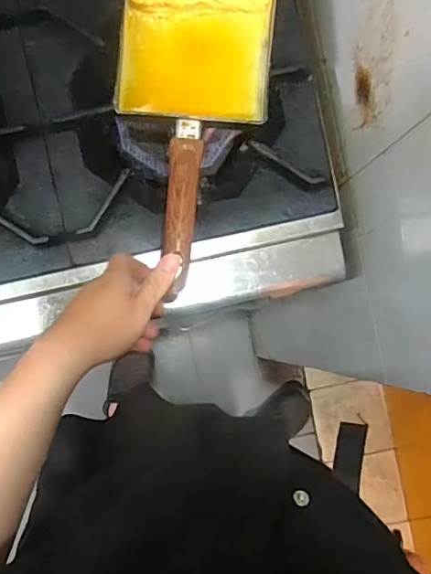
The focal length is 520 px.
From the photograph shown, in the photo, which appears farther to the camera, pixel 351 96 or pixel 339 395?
pixel 339 395

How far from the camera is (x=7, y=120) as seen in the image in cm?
58.2

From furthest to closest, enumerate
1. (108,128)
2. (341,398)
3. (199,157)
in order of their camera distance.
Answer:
1. (341,398)
2. (108,128)
3. (199,157)

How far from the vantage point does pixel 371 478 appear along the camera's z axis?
4.921ft

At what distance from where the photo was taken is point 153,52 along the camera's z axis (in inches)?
22.37

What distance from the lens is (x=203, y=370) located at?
4.732 feet

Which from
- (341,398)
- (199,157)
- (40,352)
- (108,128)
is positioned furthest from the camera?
(341,398)

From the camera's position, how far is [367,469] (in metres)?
1.511

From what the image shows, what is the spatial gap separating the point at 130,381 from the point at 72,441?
32.36 inches

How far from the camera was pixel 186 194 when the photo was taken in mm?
521

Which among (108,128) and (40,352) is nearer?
(40,352)

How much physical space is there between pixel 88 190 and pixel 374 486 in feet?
4.257

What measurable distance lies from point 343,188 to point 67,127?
334 mm

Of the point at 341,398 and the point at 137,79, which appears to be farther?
the point at 341,398

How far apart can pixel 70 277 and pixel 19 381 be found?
0.711 ft

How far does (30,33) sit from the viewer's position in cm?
58.4

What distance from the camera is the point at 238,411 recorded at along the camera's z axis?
1.401 meters

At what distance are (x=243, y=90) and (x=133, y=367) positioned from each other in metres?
0.944

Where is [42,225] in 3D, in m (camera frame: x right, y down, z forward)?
(-0.196, -0.067, 0.573)

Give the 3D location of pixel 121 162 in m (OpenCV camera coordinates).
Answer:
(-0.111, -0.141, 0.607)

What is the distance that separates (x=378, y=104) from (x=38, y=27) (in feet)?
1.212

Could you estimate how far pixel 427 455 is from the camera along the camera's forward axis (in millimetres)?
1595

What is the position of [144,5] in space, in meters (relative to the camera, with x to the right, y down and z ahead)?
(-0.076, -0.284, 0.560)
